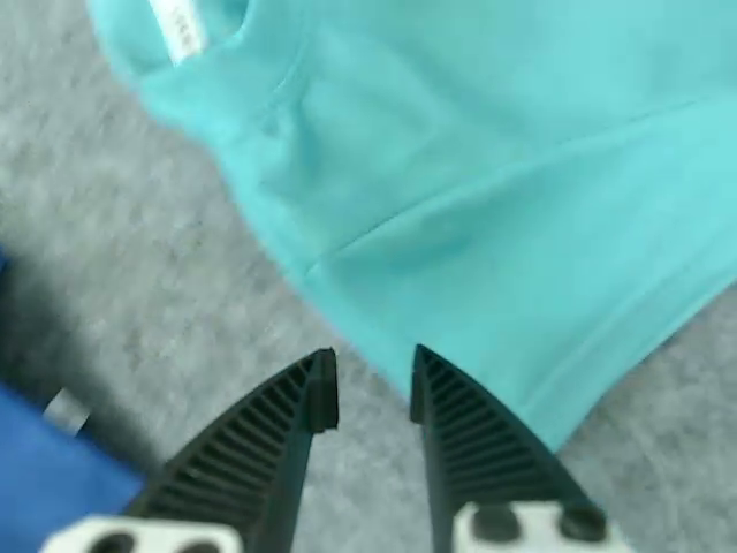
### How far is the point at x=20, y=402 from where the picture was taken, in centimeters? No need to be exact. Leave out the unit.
16

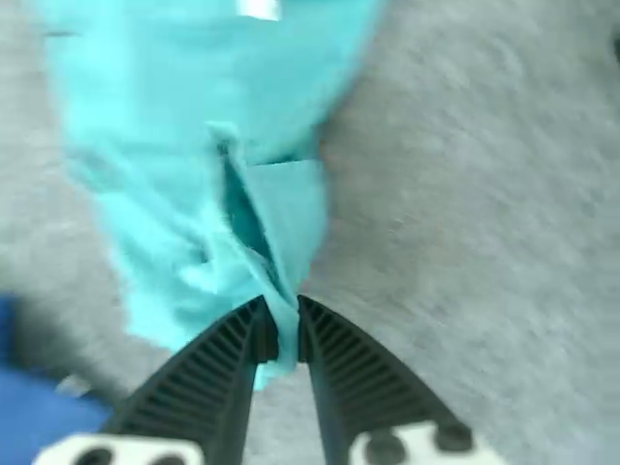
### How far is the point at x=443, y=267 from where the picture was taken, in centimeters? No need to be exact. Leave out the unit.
23

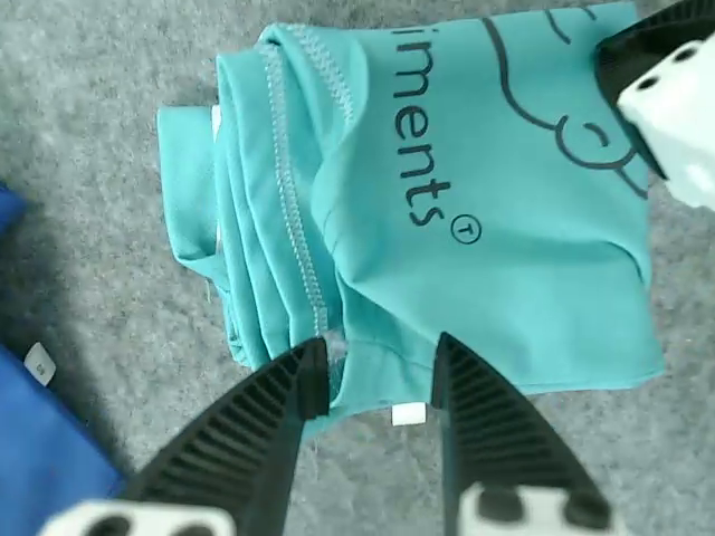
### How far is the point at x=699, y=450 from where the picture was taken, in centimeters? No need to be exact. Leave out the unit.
24

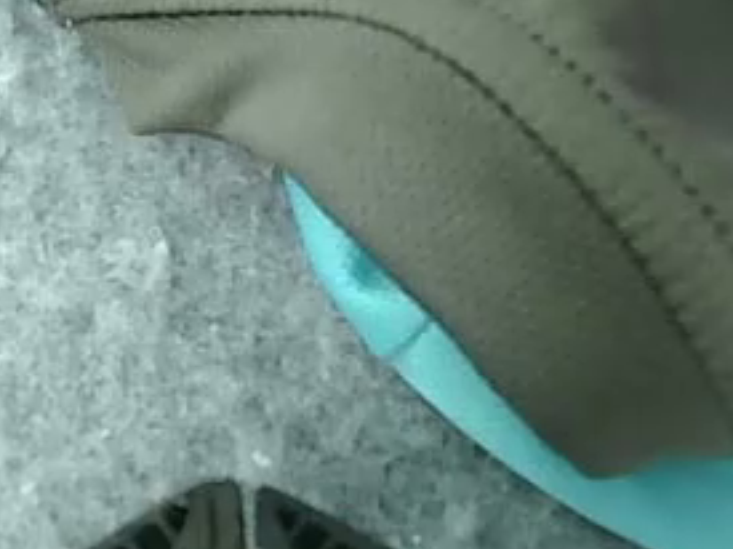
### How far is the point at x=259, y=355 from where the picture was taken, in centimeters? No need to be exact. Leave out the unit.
16

